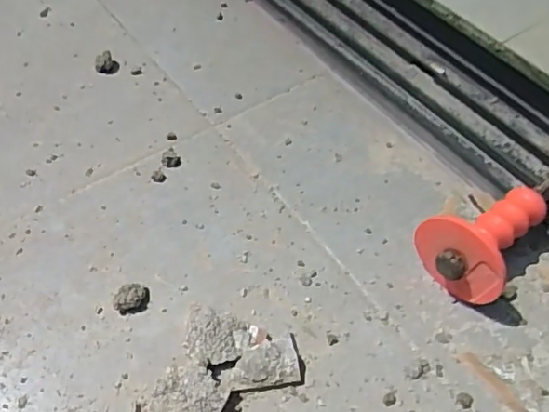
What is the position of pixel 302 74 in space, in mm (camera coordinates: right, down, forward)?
(30, -146, 662)

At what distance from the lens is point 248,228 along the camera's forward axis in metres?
0.525

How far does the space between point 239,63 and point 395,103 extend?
0.592 ft

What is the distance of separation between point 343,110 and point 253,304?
0.848 ft

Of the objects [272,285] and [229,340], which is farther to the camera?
[272,285]

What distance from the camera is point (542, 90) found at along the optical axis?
0.602 meters

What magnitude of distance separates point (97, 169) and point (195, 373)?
0.811 feet

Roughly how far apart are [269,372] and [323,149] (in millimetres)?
255

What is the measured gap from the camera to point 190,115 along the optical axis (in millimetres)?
613

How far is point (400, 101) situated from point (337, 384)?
1.038 feet

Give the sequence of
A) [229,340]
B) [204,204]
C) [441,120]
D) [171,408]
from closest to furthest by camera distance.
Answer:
[171,408] < [229,340] < [204,204] < [441,120]

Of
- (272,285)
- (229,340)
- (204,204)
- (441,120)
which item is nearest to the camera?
(229,340)

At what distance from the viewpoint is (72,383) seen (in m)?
0.420

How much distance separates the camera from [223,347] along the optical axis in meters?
0.434

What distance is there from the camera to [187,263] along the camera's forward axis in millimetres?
496

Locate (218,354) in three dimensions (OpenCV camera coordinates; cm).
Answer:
(-4.3, 11.5, 43.1)

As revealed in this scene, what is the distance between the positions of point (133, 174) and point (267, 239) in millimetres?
154

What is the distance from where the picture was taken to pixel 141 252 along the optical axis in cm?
50.1

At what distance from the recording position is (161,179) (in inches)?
21.96

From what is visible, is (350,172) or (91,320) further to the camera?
(350,172)

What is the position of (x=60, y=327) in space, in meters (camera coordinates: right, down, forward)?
(-0.178, 0.101, 0.450)

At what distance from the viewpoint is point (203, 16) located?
71.6cm

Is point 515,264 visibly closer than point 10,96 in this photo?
Yes
